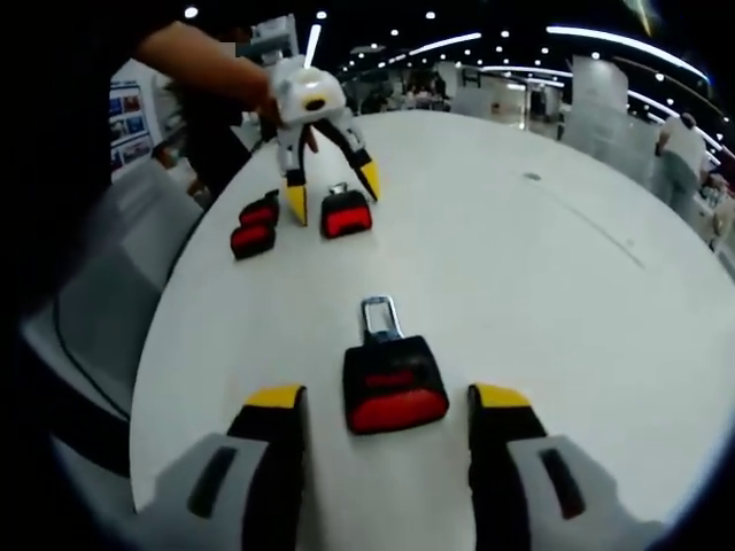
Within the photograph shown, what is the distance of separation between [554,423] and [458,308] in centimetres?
10.7

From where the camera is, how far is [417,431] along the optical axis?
0.365 feet

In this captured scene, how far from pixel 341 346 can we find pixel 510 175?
40.8 centimetres

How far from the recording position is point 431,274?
0.196m

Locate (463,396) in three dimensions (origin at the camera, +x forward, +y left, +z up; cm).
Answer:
(12.1, -5.1, -6.6)

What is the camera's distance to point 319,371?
14.5 centimetres

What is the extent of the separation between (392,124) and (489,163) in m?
0.641

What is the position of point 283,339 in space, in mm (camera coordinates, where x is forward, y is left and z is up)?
(165, 67, -42)

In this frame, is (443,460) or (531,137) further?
(531,137)

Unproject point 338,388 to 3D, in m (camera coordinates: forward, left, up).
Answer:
(0.135, 0.022, -0.064)

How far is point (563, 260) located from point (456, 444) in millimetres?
202

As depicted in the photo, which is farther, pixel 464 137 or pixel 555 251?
pixel 464 137

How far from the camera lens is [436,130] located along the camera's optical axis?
2.275 feet

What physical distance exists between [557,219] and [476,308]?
20.7 cm

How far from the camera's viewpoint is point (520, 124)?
3.863 meters

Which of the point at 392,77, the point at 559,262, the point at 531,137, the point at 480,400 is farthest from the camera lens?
the point at 392,77

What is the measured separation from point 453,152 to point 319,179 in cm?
30.2

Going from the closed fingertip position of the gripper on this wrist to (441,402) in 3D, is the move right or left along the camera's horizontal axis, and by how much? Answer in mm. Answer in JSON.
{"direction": "right", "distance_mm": 27}

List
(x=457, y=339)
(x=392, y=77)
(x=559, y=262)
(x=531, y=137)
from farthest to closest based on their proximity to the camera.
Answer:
(x=392, y=77), (x=531, y=137), (x=559, y=262), (x=457, y=339)

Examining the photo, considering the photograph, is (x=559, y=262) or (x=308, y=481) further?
(x=559, y=262)

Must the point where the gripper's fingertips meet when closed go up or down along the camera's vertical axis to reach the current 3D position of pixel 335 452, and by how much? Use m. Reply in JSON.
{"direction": "down", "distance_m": 0.030}

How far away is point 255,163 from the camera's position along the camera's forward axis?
0.686 metres

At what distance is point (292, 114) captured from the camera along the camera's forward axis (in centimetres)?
20.5

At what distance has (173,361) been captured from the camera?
0.153 meters

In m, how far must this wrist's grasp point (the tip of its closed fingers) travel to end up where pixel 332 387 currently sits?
0.032

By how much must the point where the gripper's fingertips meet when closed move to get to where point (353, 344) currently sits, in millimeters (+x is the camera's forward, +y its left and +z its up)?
(31, 19, 20)

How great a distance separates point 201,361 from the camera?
154 millimetres
